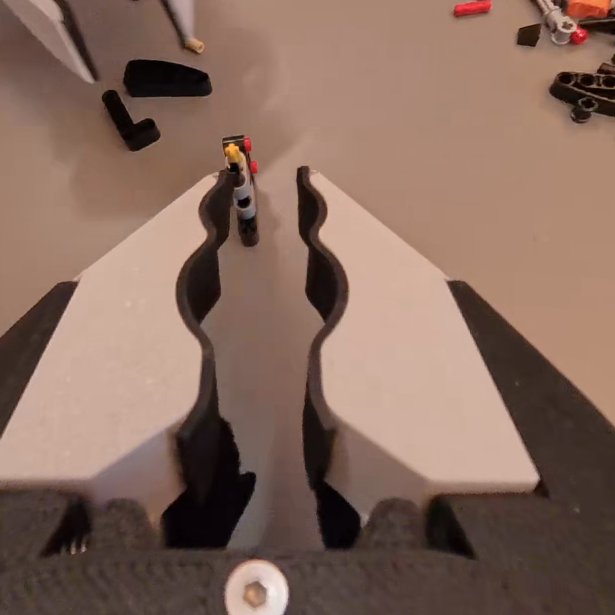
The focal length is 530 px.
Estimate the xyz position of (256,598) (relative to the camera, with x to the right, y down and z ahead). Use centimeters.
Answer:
(-0.6, 2.8, 5.7)

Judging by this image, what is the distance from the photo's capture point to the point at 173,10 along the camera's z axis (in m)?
0.17

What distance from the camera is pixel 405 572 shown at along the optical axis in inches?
2.23

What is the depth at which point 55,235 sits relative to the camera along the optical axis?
208mm

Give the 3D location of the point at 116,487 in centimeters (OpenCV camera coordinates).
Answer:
(-2.3, 2.1, 6.6)

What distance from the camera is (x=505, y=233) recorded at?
0.661ft

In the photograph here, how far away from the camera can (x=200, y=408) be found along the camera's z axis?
74mm

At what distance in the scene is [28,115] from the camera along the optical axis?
0.23m

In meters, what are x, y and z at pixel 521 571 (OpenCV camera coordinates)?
(0.021, 0.026, 0.062)

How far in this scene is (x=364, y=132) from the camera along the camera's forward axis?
0.22 meters

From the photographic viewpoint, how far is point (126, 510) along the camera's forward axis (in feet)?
0.20

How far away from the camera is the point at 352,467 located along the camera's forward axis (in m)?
0.07
